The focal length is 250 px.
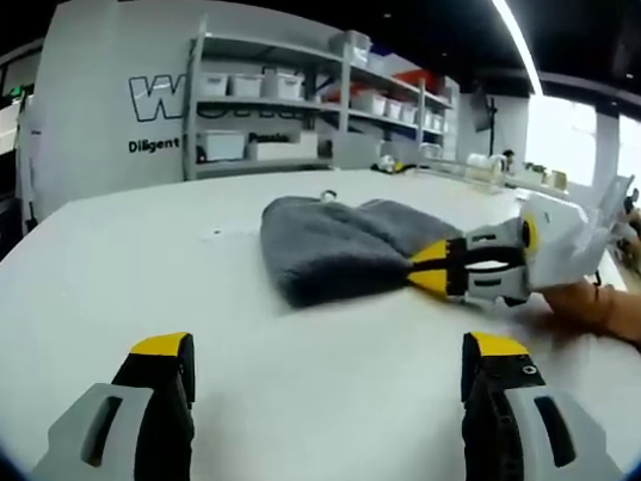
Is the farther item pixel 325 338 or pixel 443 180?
pixel 443 180

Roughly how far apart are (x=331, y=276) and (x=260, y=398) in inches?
5.04

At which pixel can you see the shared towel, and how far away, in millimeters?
(327, 245), 249 millimeters

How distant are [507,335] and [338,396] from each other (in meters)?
0.161

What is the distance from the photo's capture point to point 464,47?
2795 millimetres

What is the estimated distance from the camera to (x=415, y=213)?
0.341 meters

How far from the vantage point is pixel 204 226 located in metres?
0.404

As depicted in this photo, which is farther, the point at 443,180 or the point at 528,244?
the point at 443,180

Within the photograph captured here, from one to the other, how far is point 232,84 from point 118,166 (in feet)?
4.356

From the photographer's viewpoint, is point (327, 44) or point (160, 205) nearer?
point (160, 205)

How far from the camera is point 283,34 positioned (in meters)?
2.269

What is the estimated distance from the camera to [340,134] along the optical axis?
223.3cm

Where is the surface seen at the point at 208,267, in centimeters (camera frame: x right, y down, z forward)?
(-13.1, 3.3, 27.6)

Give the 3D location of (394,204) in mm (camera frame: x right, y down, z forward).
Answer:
(112, -54, 371)

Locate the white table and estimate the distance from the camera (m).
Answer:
(118, 287), 0.213 m

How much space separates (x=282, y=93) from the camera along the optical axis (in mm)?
1988

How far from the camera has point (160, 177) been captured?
2.080 meters

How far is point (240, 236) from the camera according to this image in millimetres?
369

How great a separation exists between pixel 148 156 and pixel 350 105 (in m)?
2.478
